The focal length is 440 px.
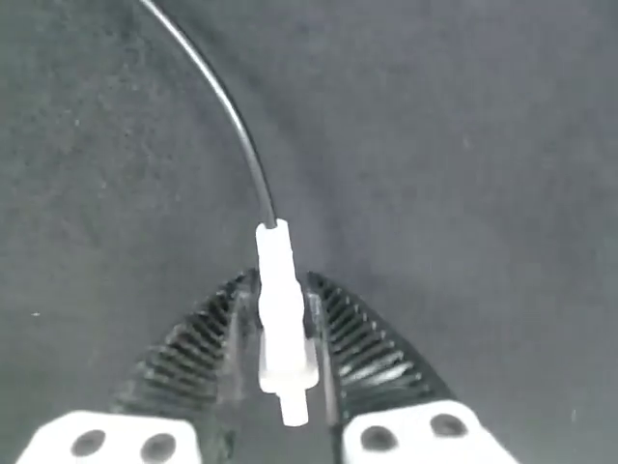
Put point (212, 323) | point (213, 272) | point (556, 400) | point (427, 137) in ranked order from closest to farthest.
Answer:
point (212, 323) → point (427, 137) → point (213, 272) → point (556, 400)

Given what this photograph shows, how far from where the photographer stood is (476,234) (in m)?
0.147

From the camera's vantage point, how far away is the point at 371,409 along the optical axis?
3.21 inches

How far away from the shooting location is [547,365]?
17.6 cm

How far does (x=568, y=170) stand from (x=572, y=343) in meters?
0.075

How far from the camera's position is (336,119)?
128 mm

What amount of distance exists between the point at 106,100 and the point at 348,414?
103 millimetres

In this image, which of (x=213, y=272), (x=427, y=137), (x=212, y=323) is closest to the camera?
(x=212, y=323)

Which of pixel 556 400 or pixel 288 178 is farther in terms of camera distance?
pixel 556 400

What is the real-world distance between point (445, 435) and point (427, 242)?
80 mm

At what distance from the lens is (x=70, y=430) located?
7.3 cm

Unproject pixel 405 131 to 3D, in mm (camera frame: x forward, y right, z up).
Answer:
(130, 30, 28)

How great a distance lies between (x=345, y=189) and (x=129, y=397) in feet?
0.276

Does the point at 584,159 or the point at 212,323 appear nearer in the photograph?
the point at 212,323

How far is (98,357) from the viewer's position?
0.169 m

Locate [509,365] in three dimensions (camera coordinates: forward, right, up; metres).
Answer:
(0.175, 0.082, -0.056)

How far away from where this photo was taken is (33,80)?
12.1cm

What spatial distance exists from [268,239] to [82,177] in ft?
0.207

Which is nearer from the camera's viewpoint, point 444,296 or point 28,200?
point 28,200

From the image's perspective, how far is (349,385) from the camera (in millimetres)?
87

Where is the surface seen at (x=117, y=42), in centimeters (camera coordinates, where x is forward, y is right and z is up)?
(11.7, -4.9, 4.8)

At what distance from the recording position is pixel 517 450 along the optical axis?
0.201m

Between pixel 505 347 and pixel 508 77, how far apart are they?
10.3 cm
